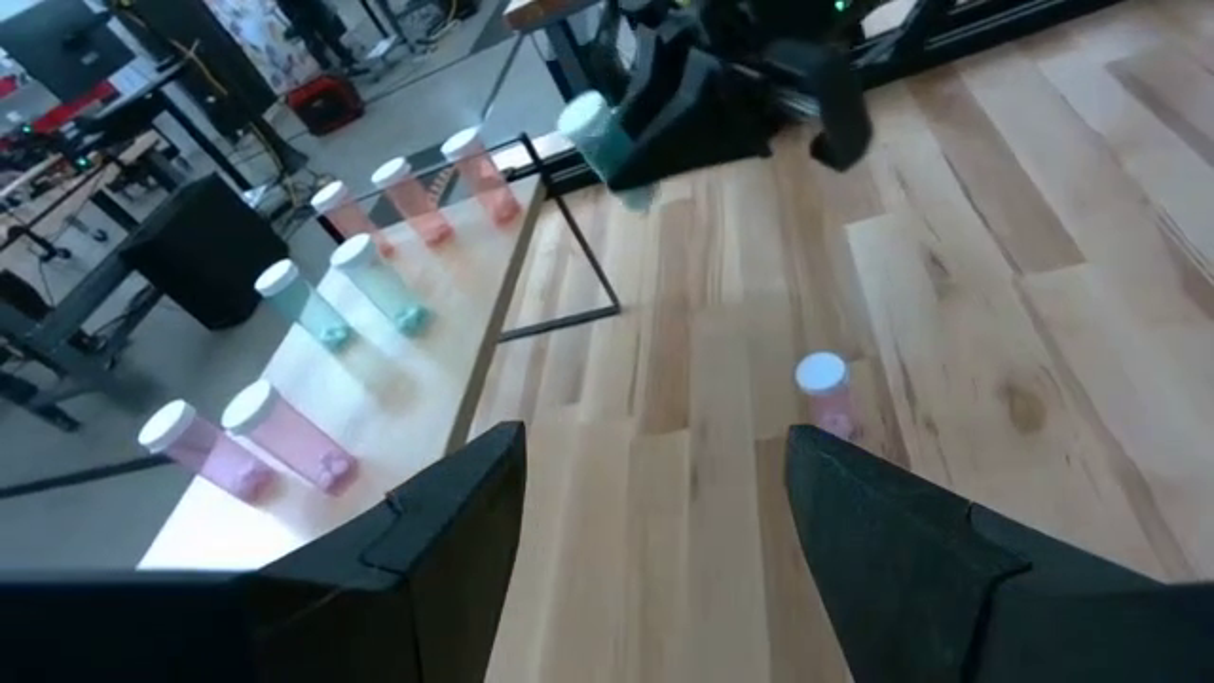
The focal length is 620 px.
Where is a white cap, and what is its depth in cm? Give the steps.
Location: (820, 369)
Endpoints: (795, 372), (846, 372)
Size in pixels = 846 - 795 = 51 px
Real size ≈ 2.7 cm
Depth = focal length × real size / size in pixels = 620 × 2.7 / 51 = 32.8 cm
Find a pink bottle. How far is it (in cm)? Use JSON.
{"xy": [179, 435], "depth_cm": 30.0}
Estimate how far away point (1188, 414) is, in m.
0.303
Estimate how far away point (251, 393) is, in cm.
28.4
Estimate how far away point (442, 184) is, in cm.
46.1
